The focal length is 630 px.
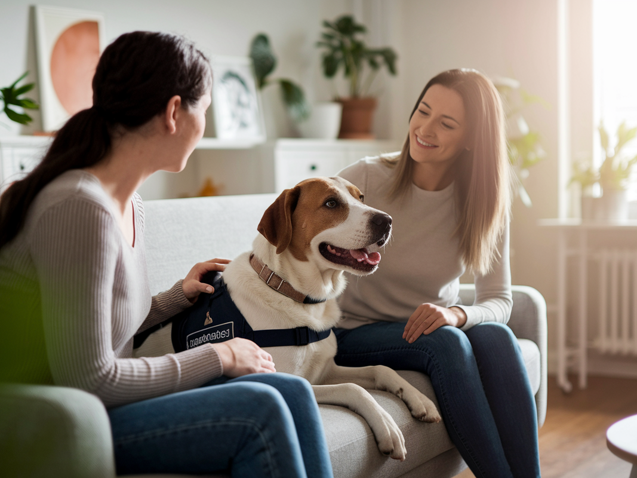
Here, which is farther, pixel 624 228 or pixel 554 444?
pixel 624 228

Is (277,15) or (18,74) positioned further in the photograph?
(277,15)

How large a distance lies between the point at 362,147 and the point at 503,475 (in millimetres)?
2773

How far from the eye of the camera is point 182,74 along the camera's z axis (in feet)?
3.64

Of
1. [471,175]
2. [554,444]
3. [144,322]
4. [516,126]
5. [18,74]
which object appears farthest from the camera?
[516,126]

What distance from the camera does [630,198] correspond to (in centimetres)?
345

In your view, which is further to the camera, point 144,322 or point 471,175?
point 471,175

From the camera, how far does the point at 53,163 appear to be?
3.50ft

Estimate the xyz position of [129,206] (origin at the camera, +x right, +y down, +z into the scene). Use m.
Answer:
(-0.38, -0.07, 1.28)

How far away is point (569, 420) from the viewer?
276cm

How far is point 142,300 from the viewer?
1.22 metres

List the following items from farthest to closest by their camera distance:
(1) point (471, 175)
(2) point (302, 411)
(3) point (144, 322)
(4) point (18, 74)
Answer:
(4) point (18, 74)
(1) point (471, 175)
(3) point (144, 322)
(2) point (302, 411)

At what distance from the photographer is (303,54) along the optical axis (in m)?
4.20

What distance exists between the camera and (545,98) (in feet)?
11.7

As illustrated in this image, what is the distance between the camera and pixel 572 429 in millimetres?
2657

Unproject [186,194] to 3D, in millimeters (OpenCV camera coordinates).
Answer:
(-777, -262, 3702)

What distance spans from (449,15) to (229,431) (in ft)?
11.7

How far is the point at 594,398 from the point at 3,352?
3.11 metres

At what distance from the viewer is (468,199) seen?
1.84m

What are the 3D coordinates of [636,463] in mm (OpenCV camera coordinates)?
(684, 484, 1367)

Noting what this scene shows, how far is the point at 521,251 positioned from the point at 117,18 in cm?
258

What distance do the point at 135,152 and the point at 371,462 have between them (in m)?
0.80

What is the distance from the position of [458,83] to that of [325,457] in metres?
1.19
